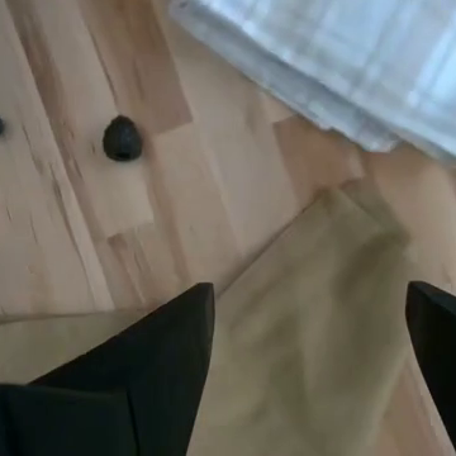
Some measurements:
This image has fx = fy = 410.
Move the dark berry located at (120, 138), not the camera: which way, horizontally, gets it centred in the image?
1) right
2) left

1)

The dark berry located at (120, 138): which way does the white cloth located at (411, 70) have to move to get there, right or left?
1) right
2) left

2)

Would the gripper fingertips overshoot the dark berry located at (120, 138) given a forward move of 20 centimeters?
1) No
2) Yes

2)

